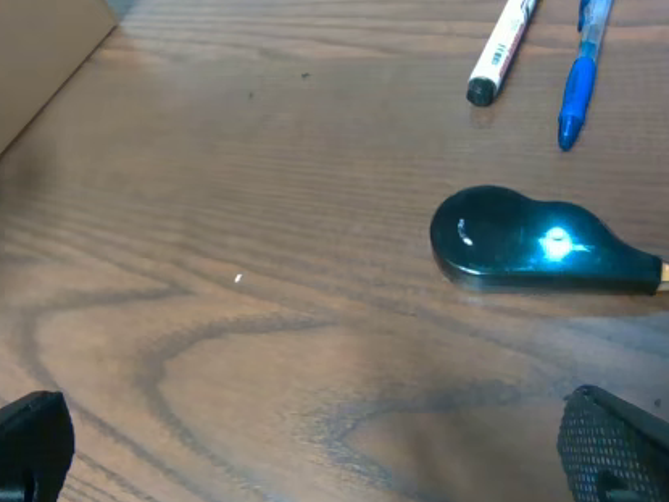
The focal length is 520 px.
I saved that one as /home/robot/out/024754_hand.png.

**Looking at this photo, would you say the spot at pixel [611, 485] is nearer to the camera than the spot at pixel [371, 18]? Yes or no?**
yes

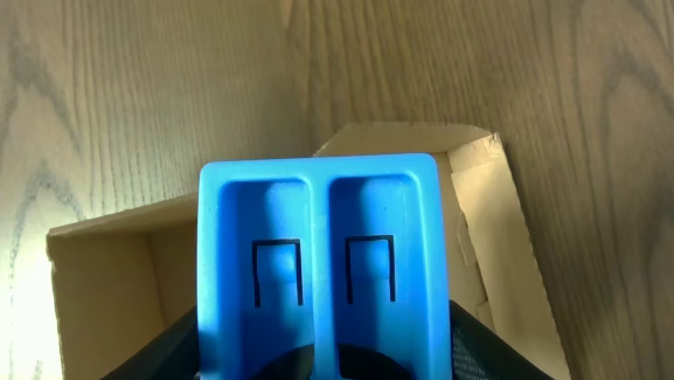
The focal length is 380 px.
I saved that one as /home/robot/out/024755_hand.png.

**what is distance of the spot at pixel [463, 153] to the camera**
275 mm

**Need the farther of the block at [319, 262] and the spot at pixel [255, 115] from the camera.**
the spot at pixel [255, 115]

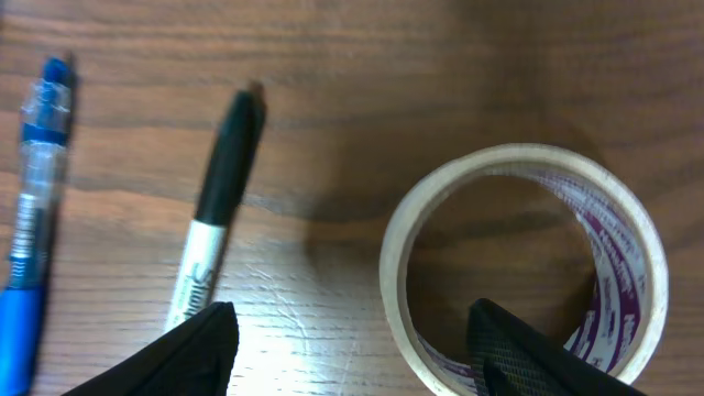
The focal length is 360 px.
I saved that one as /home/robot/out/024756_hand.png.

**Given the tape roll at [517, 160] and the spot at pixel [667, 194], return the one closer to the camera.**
the tape roll at [517, 160]

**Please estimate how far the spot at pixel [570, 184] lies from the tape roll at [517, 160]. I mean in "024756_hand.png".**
26 mm

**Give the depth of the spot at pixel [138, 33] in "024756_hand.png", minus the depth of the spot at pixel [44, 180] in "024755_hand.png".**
-154 mm

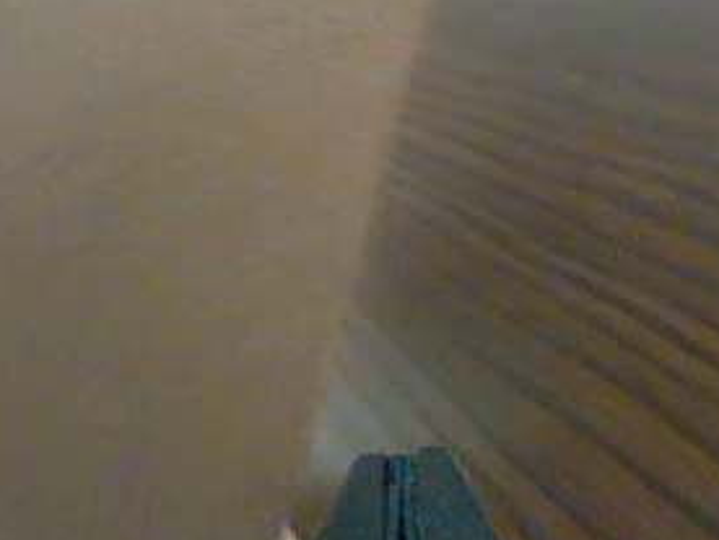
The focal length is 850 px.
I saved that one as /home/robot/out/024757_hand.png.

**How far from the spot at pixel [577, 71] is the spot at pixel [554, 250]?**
40 mm

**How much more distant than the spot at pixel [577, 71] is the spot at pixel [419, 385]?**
36 mm

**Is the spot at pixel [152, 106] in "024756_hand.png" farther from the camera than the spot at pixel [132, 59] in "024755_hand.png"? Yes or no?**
no

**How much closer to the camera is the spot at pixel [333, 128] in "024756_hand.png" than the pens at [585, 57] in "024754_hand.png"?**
129 mm

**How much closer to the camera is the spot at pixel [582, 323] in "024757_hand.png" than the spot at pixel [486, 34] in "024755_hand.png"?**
130 mm

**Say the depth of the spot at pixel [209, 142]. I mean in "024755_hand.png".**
296 mm

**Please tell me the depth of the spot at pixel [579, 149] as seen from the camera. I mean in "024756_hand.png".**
137 mm

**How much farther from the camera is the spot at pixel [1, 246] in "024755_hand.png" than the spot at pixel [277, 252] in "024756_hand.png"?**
153 mm

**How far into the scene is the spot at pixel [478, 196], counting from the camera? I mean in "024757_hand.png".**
206 mm

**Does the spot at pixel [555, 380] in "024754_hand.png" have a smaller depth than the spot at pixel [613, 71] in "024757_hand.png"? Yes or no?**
no

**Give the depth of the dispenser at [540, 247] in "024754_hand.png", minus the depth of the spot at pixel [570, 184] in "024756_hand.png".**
86 mm

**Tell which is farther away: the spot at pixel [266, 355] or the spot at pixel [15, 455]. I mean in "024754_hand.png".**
the spot at pixel [266, 355]

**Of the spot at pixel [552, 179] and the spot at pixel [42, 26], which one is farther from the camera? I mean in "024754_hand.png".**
the spot at pixel [42, 26]

